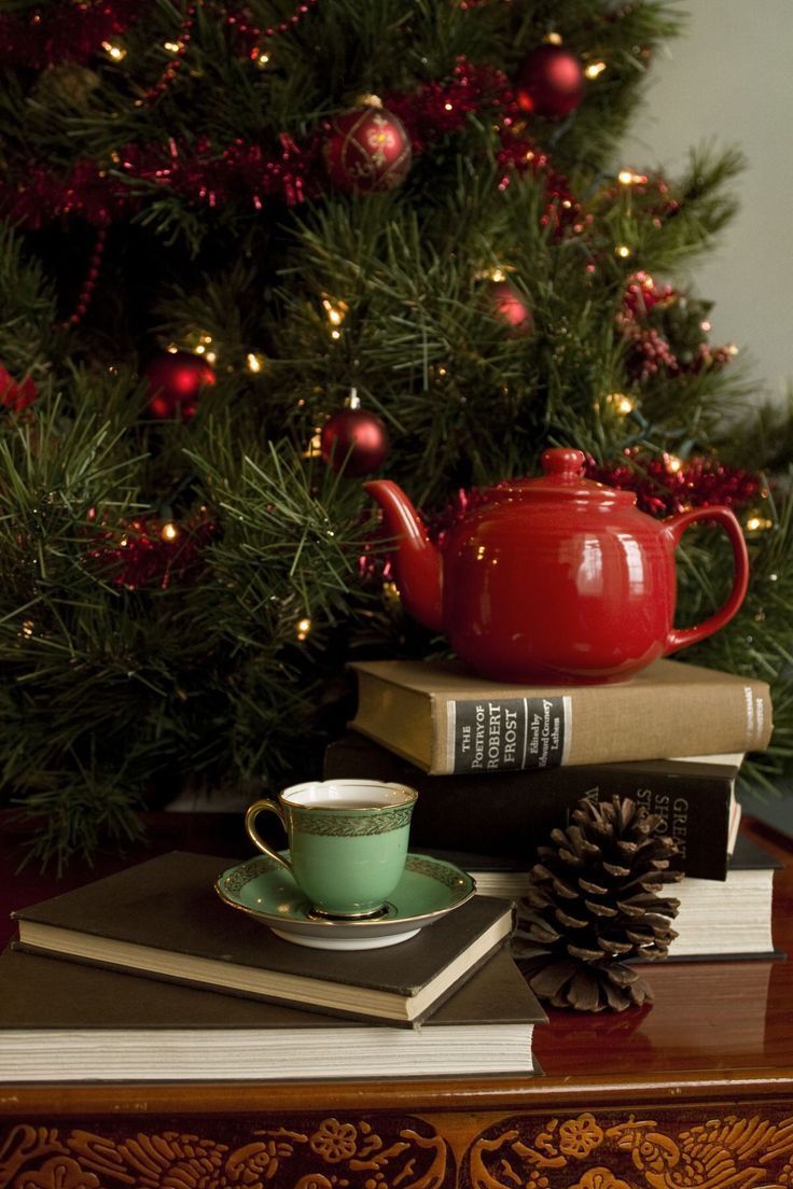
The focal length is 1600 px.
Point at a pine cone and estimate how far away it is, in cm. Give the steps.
Location: (598, 909)
Edges: (567, 1006), (629, 799)
Apparent span = sqrt((629 - 567)**2 + (1006 - 799)**2) = 216 px
Real span ~ 12.2 cm
Distance = focal length * real span / apparent span = 1600 * 12.2 / 216 = 90.4 cm
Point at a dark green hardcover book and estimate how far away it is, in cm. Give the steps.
Location: (552, 802)
Edges: (323, 774), (737, 813)
Apparent span = sqrt((737 - 323)**2 + (813 - 774)**2) = 416 px
Real span ~ 25.2 cm
Distance = focal length * real span / apparent span = 1600 * 25.2 / 416 = 96.9 cm
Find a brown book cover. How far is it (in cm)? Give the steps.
Location: (248, 951)
Edges: (15, 912), (472, 969)
Apparent span = sqrt((472 - 15)**2 + (969 - 912)**2) = 461 px
Real span ~ 23.9 cm
Distance = focal length * real span / apparent span = 1600 * 23.9 / 461 = 83.0 cm
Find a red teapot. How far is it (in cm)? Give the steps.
Location: (553, 576)
Edges: (397, 562), (746, 591)
Apparent span = sqrt((746 - 397)**2 + (591 - 562)**2) = 350 px
Real span ~ 21.7 cm
Distance = focal length * real span / apparent span = 1600 * 21.7 / 350 = 99.2 cm
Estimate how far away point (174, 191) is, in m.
1.198
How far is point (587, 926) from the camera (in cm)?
90.0
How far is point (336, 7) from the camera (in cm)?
116.7
